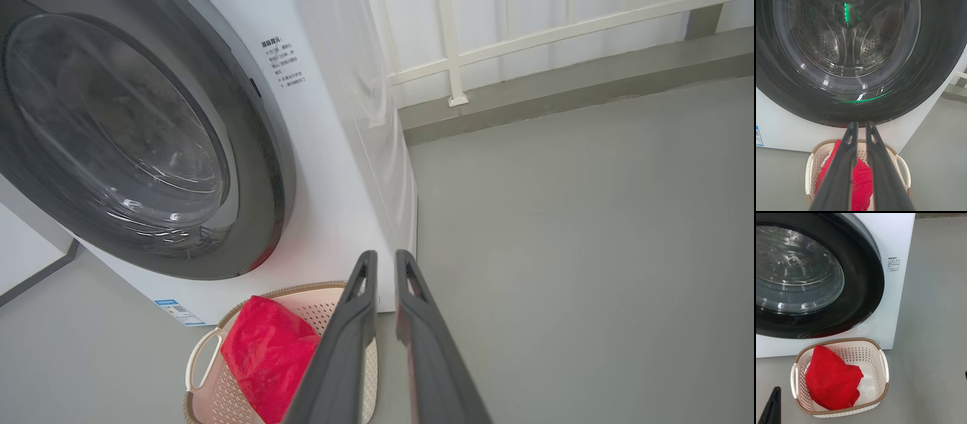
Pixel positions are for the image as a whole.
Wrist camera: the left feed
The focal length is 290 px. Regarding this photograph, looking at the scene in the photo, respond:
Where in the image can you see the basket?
(203,353)

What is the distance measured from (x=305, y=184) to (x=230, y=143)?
0.341 ft

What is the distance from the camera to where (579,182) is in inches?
27.50

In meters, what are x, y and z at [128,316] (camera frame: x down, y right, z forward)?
(0.317, -0.743, 0.835)

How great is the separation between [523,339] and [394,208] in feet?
1.00

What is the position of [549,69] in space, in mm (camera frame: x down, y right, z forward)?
(-560, 684, 1119)

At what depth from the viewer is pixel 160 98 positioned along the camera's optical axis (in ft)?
1.21

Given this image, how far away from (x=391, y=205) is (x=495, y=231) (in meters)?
0.29

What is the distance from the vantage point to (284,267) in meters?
0.50

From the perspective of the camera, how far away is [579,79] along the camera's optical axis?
38.63 inches

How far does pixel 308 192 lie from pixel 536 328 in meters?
0.43

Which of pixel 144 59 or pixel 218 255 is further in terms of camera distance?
pixel 218 255

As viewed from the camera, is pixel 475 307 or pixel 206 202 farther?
pixel 475 307

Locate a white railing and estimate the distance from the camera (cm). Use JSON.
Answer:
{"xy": [454, 53], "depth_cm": 100.1}

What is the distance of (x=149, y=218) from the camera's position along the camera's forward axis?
0.47 meters

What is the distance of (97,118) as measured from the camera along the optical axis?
41.3 cm

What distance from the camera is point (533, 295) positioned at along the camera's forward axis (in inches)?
20.31

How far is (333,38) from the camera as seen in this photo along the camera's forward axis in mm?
348

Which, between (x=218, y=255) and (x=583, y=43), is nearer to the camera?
(x=218, y=255)
